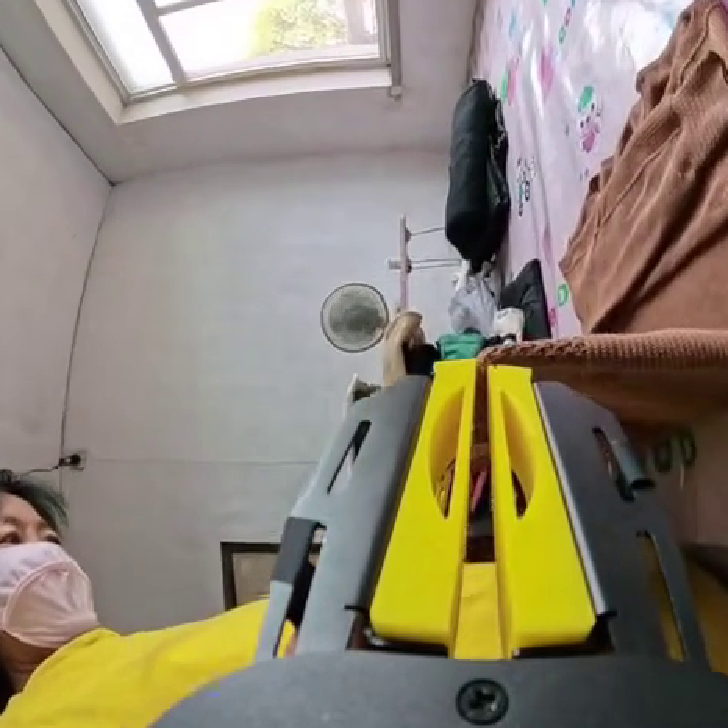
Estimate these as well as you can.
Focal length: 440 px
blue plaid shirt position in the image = No blue plaid shirt in this image.
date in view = NO.
